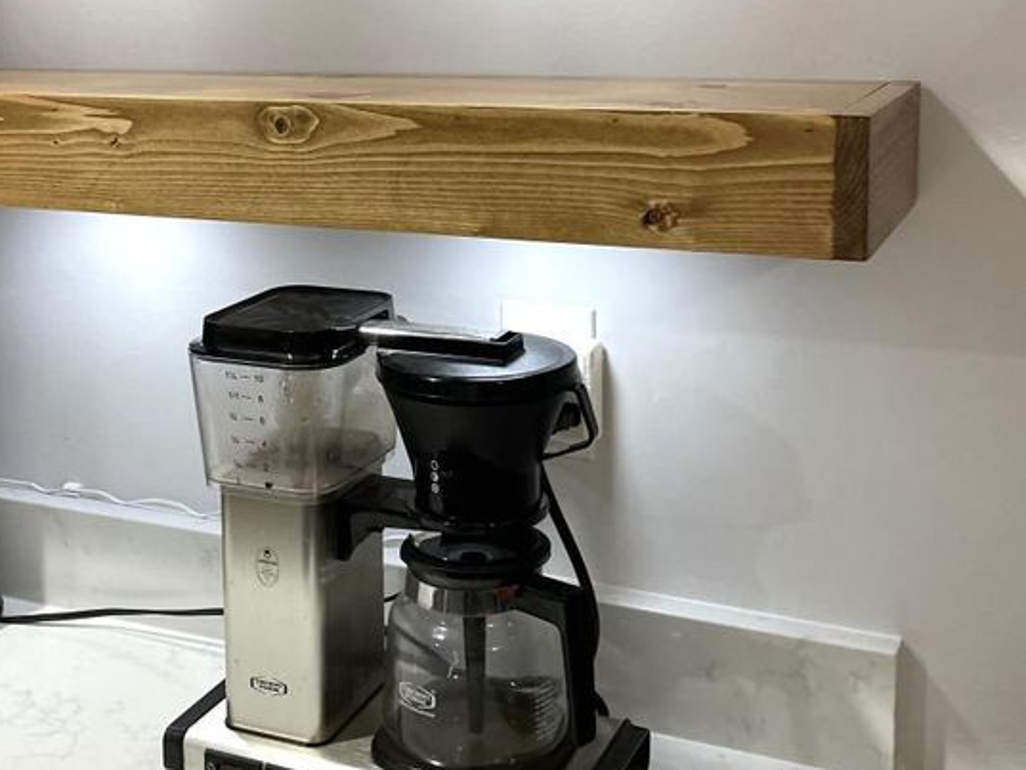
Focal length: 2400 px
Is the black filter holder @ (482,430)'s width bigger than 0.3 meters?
No.
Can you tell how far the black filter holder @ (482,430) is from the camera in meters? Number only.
1.46
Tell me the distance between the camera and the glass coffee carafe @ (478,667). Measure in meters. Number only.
1.50
